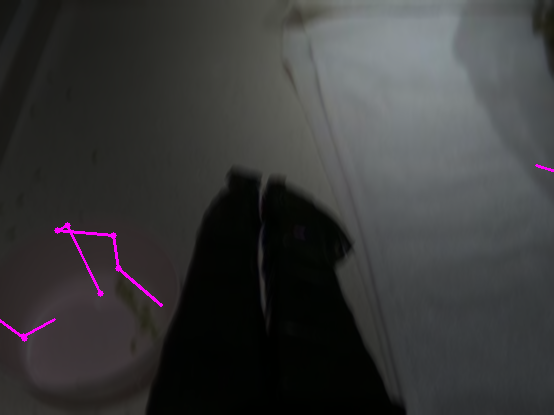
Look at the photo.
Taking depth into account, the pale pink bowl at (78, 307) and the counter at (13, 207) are 11 cm apart.
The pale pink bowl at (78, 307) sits 35 cm from the camera.
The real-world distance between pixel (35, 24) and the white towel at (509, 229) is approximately 46 cm.
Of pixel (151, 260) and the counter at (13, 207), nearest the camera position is pixel (151, 260).
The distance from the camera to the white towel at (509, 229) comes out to 41 cm.
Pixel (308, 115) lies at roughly 49 cm from the camera.
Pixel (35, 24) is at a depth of 54 cm.
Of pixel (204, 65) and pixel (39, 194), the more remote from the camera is pixel (204, 65).
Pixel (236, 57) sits 55 cm from the camera.
